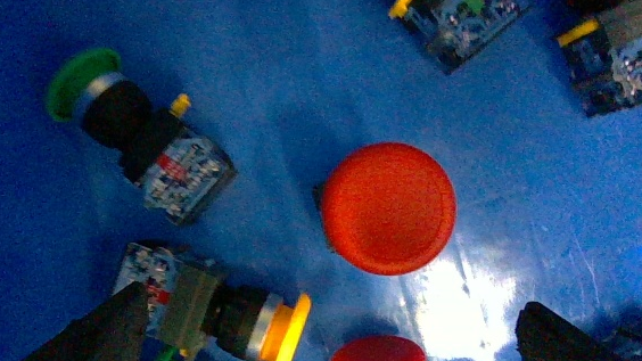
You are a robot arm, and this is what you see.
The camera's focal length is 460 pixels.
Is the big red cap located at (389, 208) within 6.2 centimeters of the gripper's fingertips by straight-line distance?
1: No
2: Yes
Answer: 2
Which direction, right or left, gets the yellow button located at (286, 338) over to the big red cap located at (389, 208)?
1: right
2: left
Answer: 1
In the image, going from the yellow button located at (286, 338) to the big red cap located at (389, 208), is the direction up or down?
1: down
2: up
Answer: 2
